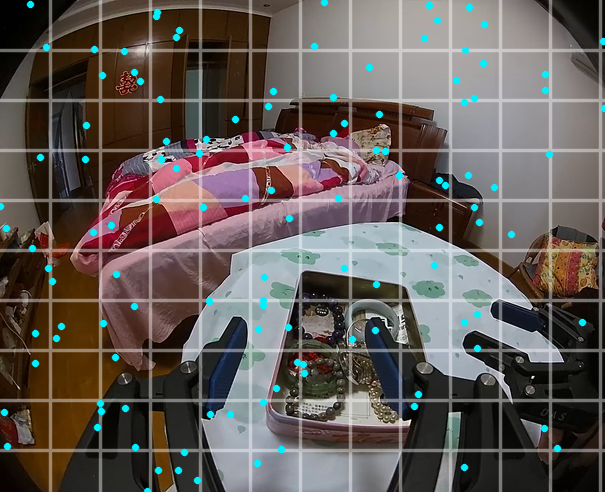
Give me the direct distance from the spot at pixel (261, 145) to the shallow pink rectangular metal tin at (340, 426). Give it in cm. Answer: The distance separating the spot at pixel (261, 145) and the shallow pink rectangular metal tin at (340, 426) is roughly 139.4 centimeters.
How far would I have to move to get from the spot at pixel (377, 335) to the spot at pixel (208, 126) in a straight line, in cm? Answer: Going straight from the spot at pixel (377, 335) to the spot at pixel (208, 126) covers 392.5 centimeters.
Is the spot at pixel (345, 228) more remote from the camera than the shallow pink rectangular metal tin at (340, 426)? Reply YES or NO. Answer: YES
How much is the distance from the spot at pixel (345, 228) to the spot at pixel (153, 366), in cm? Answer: The actual distance between the spot at pixel (345, 228) and the spot at pixel (153, 366) is close to 89.9 centimeters.
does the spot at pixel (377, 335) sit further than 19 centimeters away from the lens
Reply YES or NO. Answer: NO
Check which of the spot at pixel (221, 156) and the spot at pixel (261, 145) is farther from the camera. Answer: Between the spot at pixel (221, 156) and the spot at pixel (261, 145), the one lying at greater depth is the spot at pixel (261, 145).
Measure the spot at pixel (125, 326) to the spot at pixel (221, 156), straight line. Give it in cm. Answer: The straight-line distance between the spot at pixel (125, 326) and the spot at pixel (221, 156) is 88.5 centimeters.
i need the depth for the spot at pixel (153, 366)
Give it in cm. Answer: In this image, the depth of the spot at pixel (153, 366) is roughly 73.2 centimeters.
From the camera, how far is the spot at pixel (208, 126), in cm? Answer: The depth of the spot at pixel (208, 126) is 299.7 centimeters.
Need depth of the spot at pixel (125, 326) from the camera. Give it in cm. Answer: From the lens, the spot at pixel (125, 326) is about 60.5 centimeters away.
